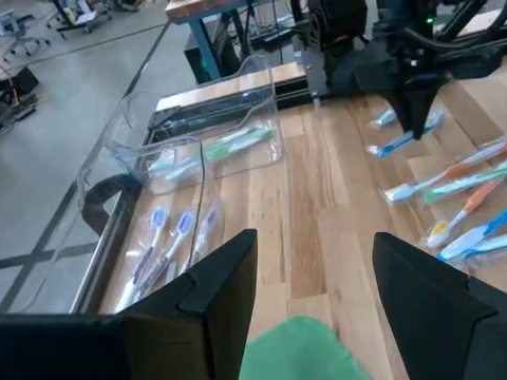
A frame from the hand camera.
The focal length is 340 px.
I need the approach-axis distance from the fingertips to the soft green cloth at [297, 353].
14.9 centimetres
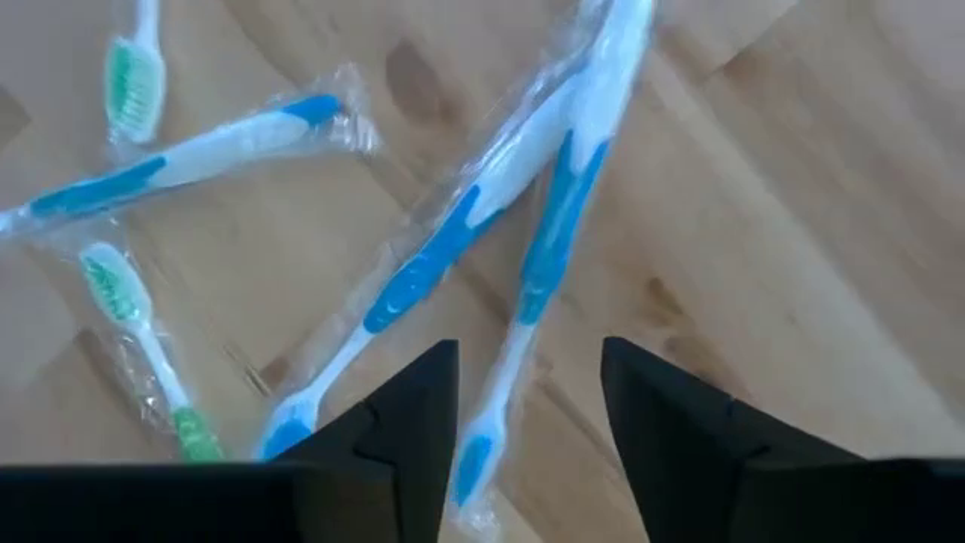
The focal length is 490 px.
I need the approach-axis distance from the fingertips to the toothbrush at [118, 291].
6.6 centimetres
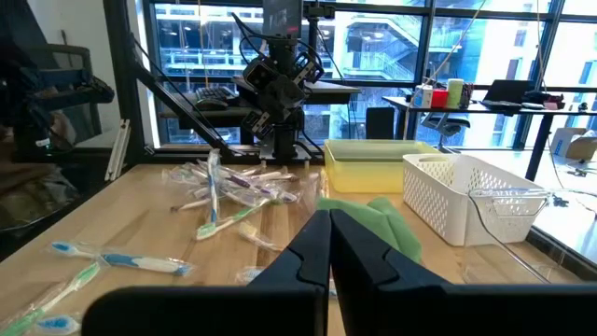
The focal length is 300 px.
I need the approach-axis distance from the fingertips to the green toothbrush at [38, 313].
13.0 centimetres
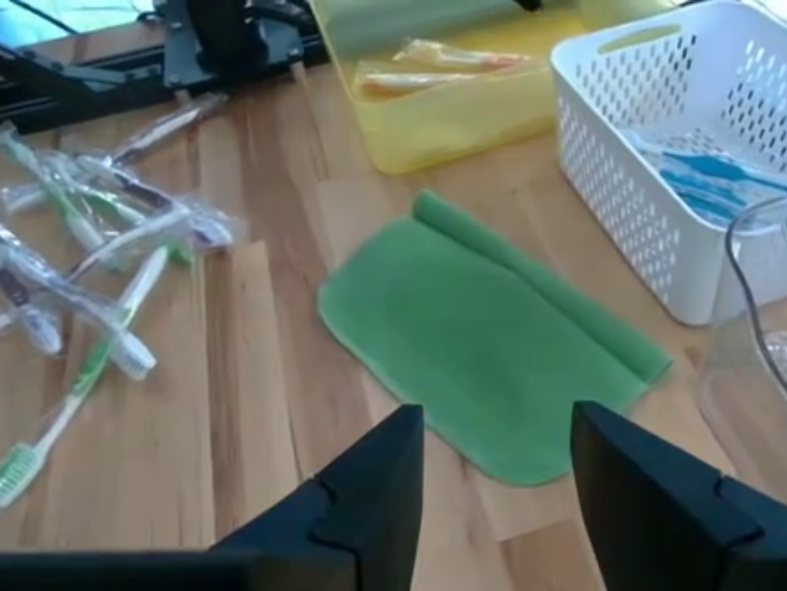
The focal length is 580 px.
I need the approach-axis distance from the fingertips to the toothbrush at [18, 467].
16.6 centimetres
